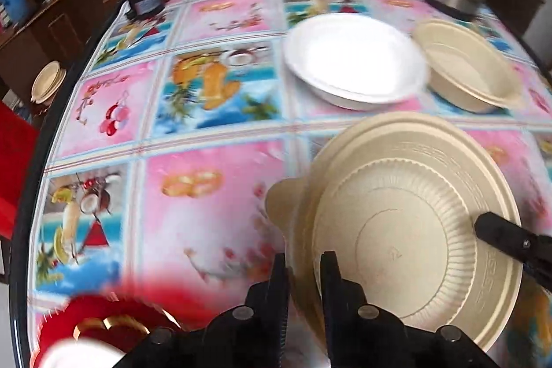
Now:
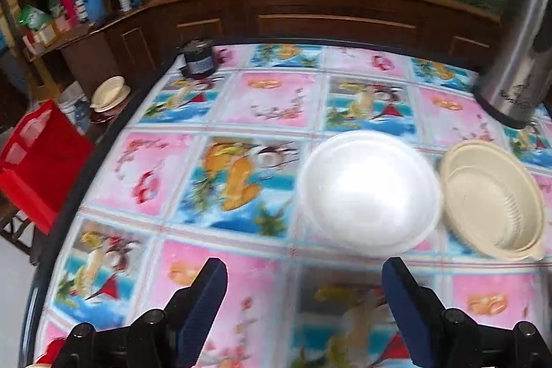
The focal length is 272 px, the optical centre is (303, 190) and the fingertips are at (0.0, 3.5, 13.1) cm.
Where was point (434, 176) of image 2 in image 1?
[412, 41]
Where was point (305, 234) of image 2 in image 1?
[301, 110]
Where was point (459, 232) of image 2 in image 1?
[443, 92]
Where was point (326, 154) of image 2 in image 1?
[304, 32]
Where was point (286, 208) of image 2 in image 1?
[273, 94]
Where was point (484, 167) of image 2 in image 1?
[449, 44]
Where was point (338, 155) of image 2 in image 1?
[319, 32]
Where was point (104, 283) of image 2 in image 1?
[87, 234]
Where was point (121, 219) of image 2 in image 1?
[92, 159]
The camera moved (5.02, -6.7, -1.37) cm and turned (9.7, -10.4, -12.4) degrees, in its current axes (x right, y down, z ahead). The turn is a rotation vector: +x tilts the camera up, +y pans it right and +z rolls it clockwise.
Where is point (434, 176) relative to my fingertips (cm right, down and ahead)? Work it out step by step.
Same point in image 1: (412, 41)
Lens distortion: too large to triangulate
Depth ≈ 23.5 cm
Right of the camera ≈ 12.3 cm
Down from the camera ≈ -1.3 cm
From the fingertips = (right, down, depth) - fingertips = (12.3, -1.3, 23.5) - (0.0, 3.5, 13.1) = (12.3, -4.8, 10.4) cm
Is that point where the fingertips would close? no
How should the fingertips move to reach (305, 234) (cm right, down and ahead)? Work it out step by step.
Same point in image 1: (301, 110)
Lens distortion: small
With the camera's turn undone = (301, 110) rotated by (-9.7, 10.4, 12.4) degrees = (362, 163)
Disparity in y = 163 - 234 = -71 px
Pixels from centre = 163 - 190 = -27 px
Depth = (focal length × move down - pixels from centre × move ahead) / disparity = (272 × (-6.7) - (-27) × (-1.37)) / (-71) = (-1822.4 - 36.99) / (-71) = -1859.39 / (-71) = 26.2 cm
Right of the camera = (x - centre x) × depth / focal length = (305 - 303) × 26.2 / 272 = 0.2 cm
Down from the camera = (y - centre y) × depth / focal length = (234 - 190) × 26.2 / 272 = 4.2 cm
From the fingertips = (right, down, depth) - fingertips = (0.2, 4.2, 26.2) - (0.0, 3.5, 13.1) = (0.2, 0.7, 13.1) cm
Is that point where the fingertips would close? no
